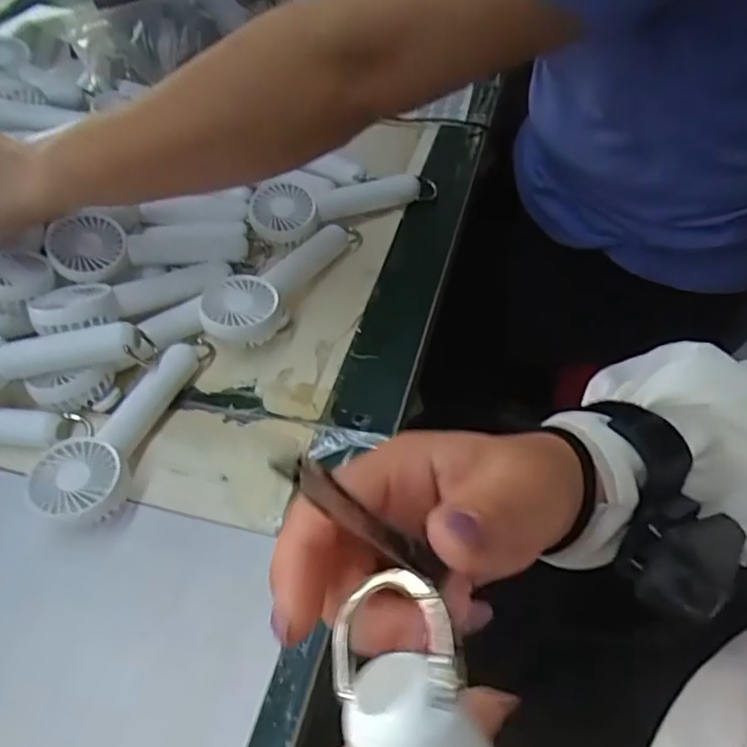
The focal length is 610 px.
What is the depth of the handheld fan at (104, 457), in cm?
41.8
